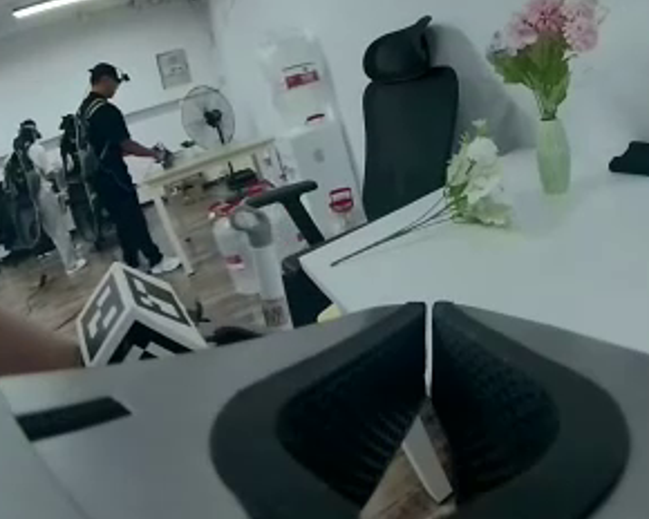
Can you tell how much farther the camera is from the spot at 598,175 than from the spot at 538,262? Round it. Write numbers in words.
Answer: eleven centimetres
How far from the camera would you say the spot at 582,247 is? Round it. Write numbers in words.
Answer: thirty-four centimetres
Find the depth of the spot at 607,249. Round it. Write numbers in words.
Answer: thirty-one centimetres
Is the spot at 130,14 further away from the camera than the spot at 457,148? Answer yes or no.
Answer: yes
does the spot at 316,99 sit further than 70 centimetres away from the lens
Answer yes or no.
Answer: yes
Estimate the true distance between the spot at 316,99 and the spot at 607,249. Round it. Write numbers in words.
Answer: one hundred fifty-seven centimetres
